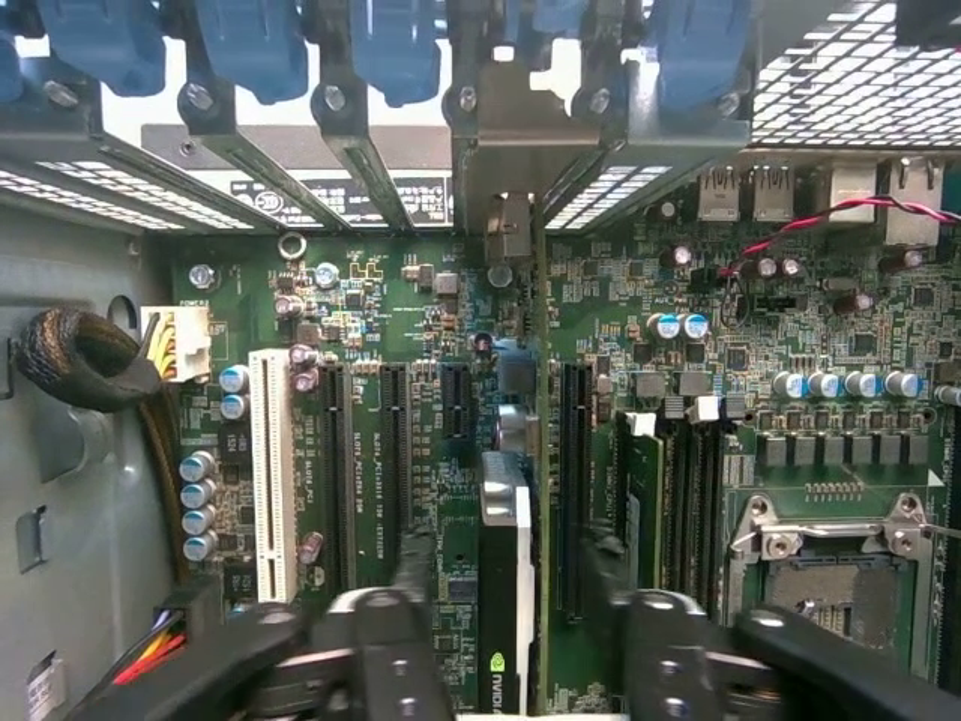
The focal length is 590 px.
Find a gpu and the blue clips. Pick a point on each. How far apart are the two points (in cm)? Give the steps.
Gpu: pixel (508, 577), depth ≈ 13.7 cm
Blue clips: pixel (398, 47), depth ≈ 7.9 cm
Difference across the image ≈ 9.4 cm
Depth difference = 13.7 - 7.9 = 5.8 cm
Distance = √(difference across the image² + depth difference²) = √(9.4² + 5.8²) = 11.0 cm
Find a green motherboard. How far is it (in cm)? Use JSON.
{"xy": [449, 299], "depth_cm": 20.1}
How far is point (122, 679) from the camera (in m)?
0.160
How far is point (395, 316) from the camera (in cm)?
20.1
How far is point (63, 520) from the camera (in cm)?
15.4
